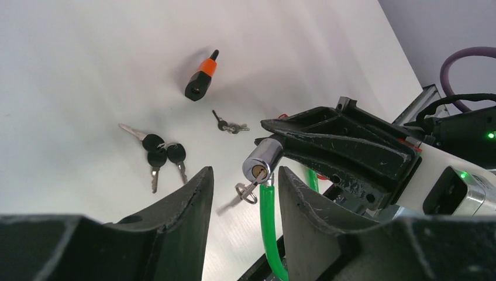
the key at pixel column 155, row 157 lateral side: left
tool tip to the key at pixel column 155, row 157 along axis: 90 mm
